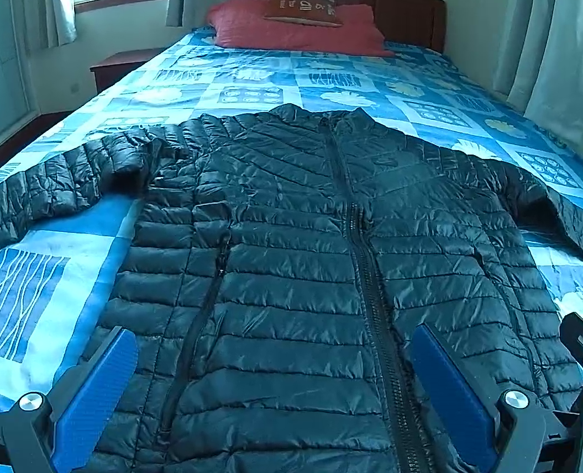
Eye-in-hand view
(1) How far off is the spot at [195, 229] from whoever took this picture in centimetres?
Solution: 35.2 centimeters.
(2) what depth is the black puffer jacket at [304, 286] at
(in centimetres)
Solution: 31.4 centimeters.
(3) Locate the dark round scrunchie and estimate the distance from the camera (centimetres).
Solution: I can't see the dark round scrunchie here.
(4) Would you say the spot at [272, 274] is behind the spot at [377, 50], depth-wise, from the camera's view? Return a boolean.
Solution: False
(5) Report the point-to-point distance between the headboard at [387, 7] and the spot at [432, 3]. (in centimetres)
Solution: 29.8 centimeters.
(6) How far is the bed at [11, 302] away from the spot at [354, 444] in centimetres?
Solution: 35.3 centimeters.
